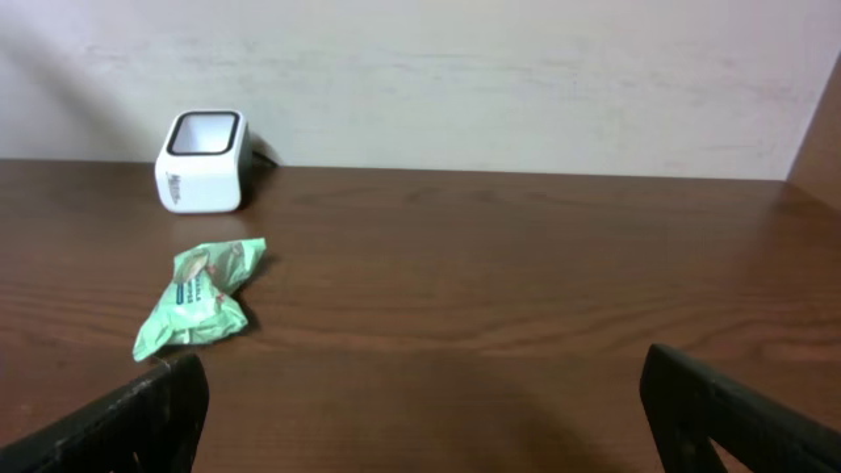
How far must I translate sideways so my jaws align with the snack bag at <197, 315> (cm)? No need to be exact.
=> left: 16
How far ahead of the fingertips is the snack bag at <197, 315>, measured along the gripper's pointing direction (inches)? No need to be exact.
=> 7
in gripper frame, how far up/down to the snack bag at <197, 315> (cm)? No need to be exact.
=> down: 11
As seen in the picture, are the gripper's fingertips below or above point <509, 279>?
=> below
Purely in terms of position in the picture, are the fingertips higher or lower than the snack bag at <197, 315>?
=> lower
